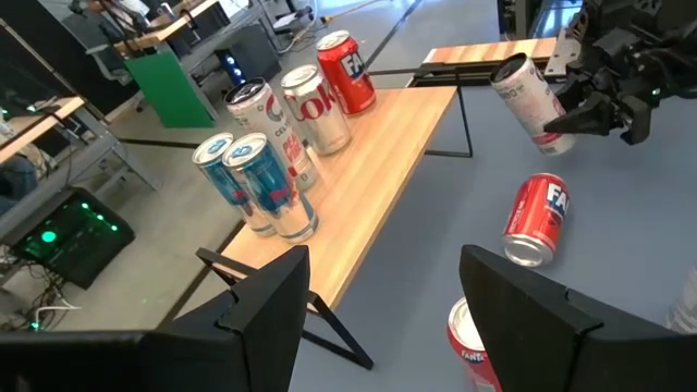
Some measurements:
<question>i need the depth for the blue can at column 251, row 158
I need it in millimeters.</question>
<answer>about 316 mm</answer>
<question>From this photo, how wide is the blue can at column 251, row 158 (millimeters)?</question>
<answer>about 39 mm</answer>
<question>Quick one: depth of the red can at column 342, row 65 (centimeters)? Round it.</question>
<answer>about 46 cm</answer>
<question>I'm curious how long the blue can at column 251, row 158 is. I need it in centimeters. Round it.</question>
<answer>about 13 cm</answer>
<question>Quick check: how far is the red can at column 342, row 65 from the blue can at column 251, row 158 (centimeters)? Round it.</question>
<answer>about 21 cm</answer>
